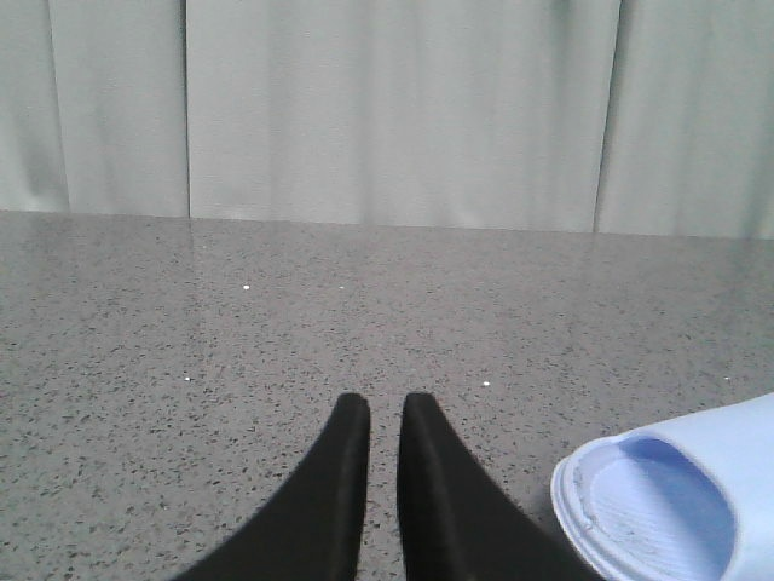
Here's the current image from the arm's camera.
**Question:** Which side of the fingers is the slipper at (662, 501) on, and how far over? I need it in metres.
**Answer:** right: 0.106

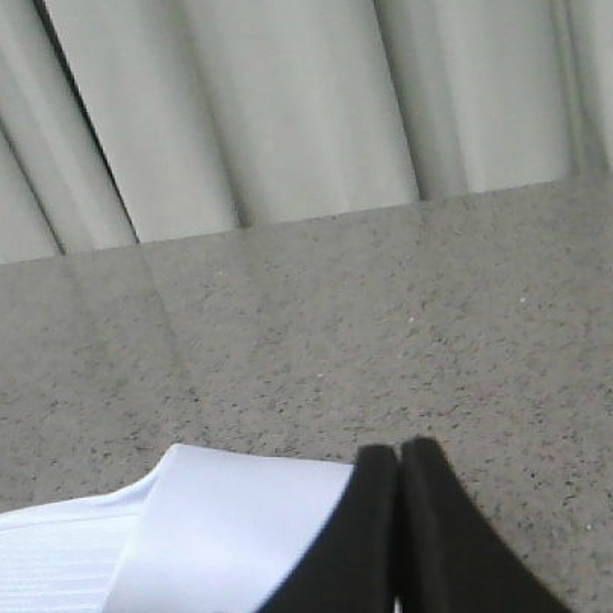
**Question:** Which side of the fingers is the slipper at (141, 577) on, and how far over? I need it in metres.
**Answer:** left: 0.089

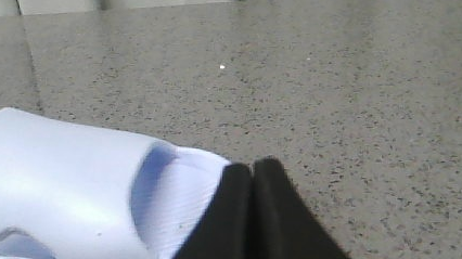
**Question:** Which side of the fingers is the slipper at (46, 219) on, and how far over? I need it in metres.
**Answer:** left: 0.080

